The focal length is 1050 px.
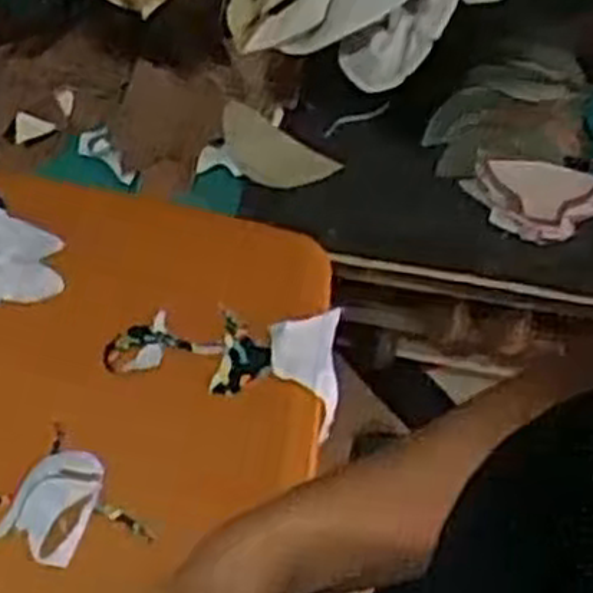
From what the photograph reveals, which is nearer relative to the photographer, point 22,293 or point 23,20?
point 22,293

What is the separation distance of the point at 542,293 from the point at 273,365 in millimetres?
300

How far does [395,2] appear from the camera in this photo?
66.0cm

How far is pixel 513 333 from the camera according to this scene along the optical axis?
3.471 ft

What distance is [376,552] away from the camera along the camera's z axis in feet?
1.280

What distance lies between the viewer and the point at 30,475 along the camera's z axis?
0.641 m

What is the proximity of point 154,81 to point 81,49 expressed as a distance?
0.071m

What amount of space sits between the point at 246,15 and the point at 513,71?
0.311 meters

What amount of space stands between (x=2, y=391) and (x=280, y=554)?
0.334 m

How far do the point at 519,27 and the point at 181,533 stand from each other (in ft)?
1.738

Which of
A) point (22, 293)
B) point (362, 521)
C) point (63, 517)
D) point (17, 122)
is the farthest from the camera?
point (17, 122)

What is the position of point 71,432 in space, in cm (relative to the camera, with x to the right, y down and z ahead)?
(-14.0, 8.4, 65.8)

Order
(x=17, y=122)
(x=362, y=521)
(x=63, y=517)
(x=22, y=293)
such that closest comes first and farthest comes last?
(x=362, y=521) < (x=63, y=517) < (x=22, y=293) < (x=17, y=122)

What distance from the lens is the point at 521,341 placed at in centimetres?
106.0

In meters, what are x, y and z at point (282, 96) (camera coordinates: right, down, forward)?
(-0.012, -0.170, 0.892)

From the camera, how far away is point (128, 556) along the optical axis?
625 millimetres

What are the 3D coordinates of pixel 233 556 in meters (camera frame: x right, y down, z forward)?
(-0.023, 0.092, 0.386)

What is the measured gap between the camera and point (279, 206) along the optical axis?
903 millimetres

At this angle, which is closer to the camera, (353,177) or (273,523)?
(273,523)

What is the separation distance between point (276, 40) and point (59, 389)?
0.270 meters

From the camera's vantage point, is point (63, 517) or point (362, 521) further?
point (63, 517)

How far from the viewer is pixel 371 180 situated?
0.896 meters

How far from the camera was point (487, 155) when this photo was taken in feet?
2.928
